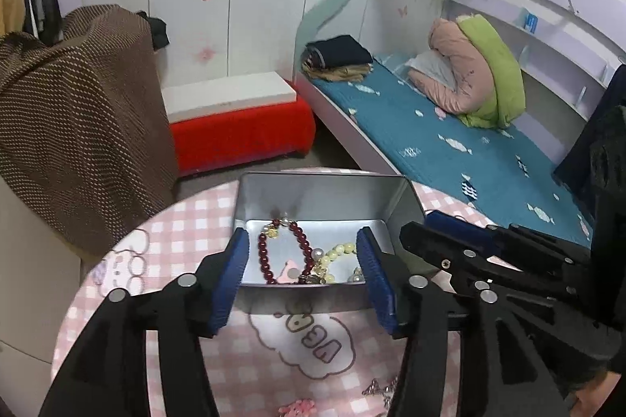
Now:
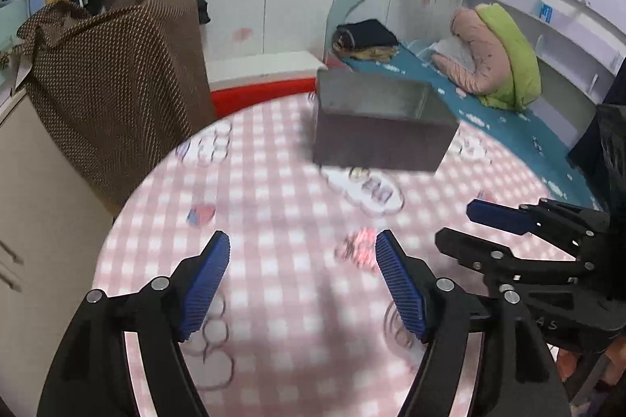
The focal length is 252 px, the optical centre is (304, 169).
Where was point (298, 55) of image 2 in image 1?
[264, 78]
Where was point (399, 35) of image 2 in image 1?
[374, 50]
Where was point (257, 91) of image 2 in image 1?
[220, 122]
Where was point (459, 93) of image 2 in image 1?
[438, 113]
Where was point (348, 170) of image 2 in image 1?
[285, 318]
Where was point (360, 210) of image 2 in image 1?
[297, 372]
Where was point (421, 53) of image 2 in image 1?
[397, 69]
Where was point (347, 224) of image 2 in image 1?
[278, 394]
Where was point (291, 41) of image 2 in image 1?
[258, 61]
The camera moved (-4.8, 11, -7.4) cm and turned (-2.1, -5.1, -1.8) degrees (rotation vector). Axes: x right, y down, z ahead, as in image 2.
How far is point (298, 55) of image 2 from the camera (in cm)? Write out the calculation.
Match in image 1: (264, 78)
Lens distortion: too large to triangulate
Estimated depth ≈ 134.3 cm
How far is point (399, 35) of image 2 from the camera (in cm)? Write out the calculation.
Match in image 1: (374, 50)
Lens distortion: too large to triangulate
Estimated depth ≈ 151.0 cm
